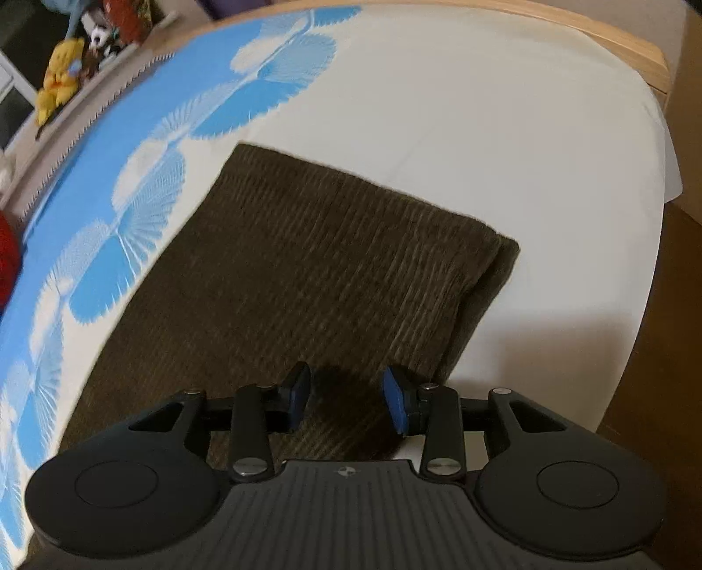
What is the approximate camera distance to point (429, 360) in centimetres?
15.4

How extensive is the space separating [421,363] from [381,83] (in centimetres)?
27.3

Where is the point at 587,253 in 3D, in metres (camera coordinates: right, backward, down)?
(0.136, -0.151, -0.024)

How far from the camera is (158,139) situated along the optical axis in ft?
1.37

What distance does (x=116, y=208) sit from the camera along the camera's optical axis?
1.239ft

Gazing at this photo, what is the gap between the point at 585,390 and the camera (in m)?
0.13

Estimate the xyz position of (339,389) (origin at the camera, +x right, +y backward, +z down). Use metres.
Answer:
(-0.005, -0.158, 0.047)

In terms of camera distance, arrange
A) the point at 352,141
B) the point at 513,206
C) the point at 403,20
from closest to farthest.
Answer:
1. the point at 513,206
2. the point at 352,141
3. the point at 403,20

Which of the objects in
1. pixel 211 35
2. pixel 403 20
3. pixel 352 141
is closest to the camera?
pixel 352 141

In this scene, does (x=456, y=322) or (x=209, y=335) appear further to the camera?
(x=209, y=335)

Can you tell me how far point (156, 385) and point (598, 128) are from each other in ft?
1.24

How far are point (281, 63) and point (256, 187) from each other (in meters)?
0.29

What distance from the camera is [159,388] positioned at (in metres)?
0.19

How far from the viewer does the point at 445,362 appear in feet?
0.51

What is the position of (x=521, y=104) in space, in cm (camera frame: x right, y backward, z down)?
(14.1, -20.8, -15.6)

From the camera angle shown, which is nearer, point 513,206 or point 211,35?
point 513,206

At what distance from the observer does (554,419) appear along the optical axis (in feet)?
0.23

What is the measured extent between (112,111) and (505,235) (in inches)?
44.06

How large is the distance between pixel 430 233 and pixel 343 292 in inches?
2.29

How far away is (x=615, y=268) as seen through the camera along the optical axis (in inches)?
5.57

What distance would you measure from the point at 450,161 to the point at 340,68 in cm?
21.4

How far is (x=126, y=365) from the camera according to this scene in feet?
0.68

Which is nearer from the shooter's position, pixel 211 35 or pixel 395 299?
pixel 395 299
